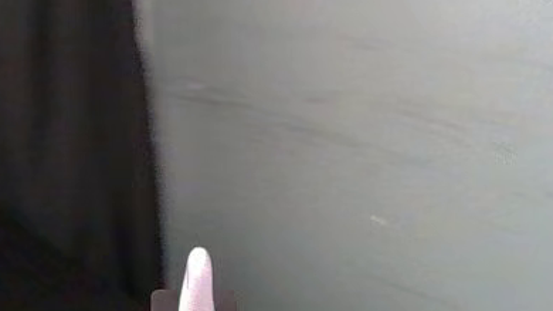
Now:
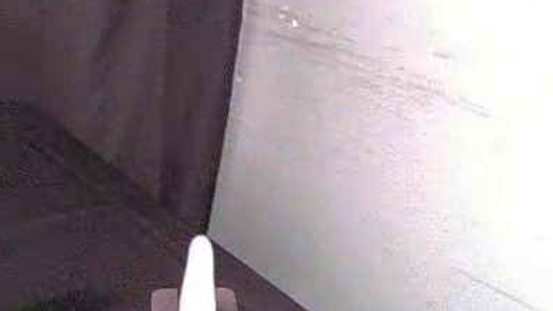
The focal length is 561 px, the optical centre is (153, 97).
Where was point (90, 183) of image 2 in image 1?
[41, 277]
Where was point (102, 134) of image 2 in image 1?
[52, 212]
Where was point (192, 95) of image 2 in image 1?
[124, 162]
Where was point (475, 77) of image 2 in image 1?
[343, 116]
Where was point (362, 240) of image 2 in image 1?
[291, 262]
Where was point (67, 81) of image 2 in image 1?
[10, 175]
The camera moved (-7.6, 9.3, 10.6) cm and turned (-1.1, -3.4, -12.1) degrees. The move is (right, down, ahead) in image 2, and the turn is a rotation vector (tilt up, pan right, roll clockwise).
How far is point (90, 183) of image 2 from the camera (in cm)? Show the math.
In image 1: (41, 277)
Lens distortion: small
Corrected for the turn = (41, 277) rotated by (1.1, 3.4, 12.1) degrees = (42, 240)
Parallax in y = 240 − 183 = 57 px
Pixels from centre = 240 − 97 = 143 px
Depth = (focal length × move down − pixels from centre × move ahead) ÷ parallax = (561 × 9.3 − 143 × 10.6) ÷ 57 = (5217.3 − 1515.8) ÷ 57 = 3701.5 ÷ 57 = 64.9 cm
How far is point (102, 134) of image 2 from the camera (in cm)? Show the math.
In image 1: (52, 212)
Lens distortion: small
Corrected for the turn = (52, 212) rotated by (1.1, 3.4, 12.1) degrees = (66, 180)
Parallax in y = 180 − 134 = 46 px
Pixels from centre = 180 − 97 = 83 px
Depth = (focal length × move down − pixels from centre × move ahead) ÷ parallax = (561 × 9.3 − 83 × 10.6) ÷ 46 = (5217.3 − 879.8) ÷ 46 = 4337.5 ÷ 46 = 94.3 cm
